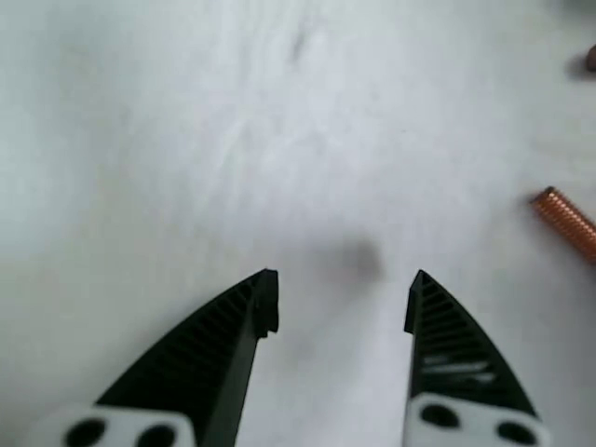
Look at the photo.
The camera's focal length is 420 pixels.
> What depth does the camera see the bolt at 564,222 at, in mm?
134 millimetres
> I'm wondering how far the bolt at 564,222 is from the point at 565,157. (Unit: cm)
2.3 centimetres
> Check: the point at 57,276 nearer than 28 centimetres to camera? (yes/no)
yes
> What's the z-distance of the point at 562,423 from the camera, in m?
0.130 metres
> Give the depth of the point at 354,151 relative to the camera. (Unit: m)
0.146 metres
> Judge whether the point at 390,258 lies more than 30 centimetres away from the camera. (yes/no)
no
